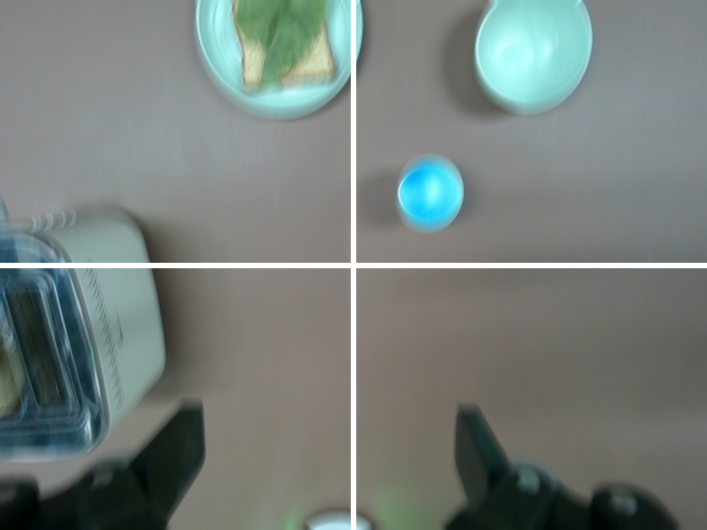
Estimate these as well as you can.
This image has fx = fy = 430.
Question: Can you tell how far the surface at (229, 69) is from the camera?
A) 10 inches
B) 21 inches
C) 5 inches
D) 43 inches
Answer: B

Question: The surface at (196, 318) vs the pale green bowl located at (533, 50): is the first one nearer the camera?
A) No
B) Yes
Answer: A

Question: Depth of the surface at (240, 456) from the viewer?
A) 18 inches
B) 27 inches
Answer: B

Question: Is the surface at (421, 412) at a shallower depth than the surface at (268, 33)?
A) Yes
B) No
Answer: B

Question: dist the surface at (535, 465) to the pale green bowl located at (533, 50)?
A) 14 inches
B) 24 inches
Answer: B

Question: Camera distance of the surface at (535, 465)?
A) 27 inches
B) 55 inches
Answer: A

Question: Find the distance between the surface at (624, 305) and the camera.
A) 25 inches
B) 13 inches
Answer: A

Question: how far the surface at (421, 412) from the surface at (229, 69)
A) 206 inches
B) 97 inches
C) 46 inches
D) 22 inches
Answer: D

